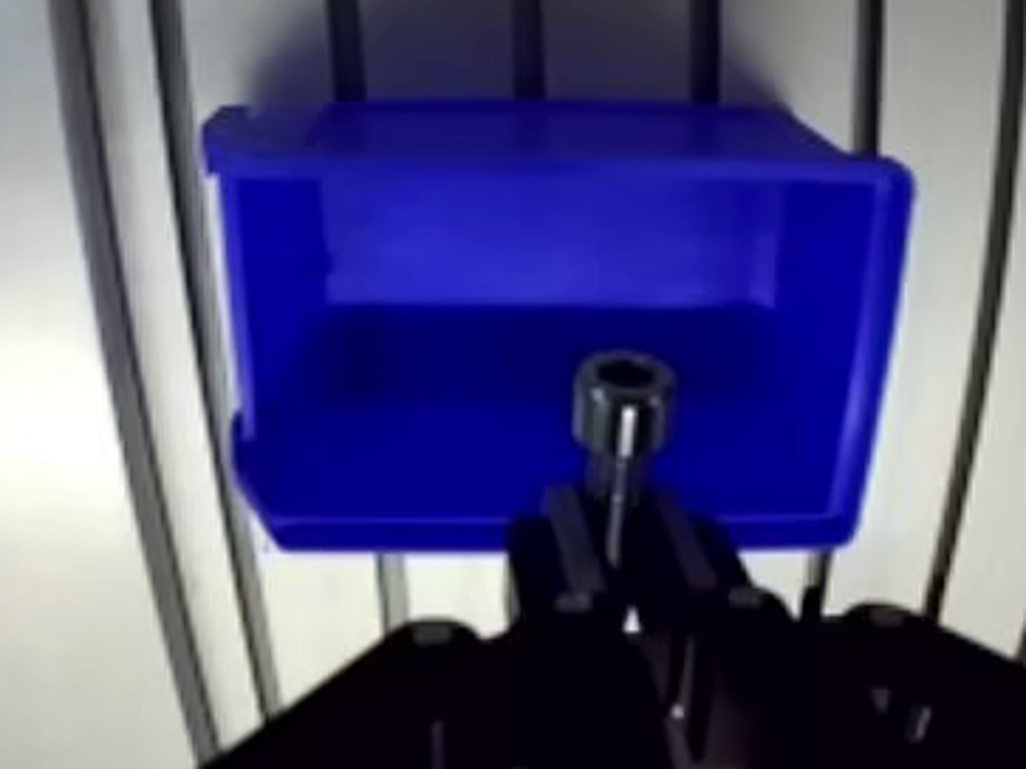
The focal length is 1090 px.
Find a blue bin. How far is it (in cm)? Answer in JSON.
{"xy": [857, 301], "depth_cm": 24.8}
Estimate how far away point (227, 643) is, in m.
0.38
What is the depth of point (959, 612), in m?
0.37
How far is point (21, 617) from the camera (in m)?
0.37
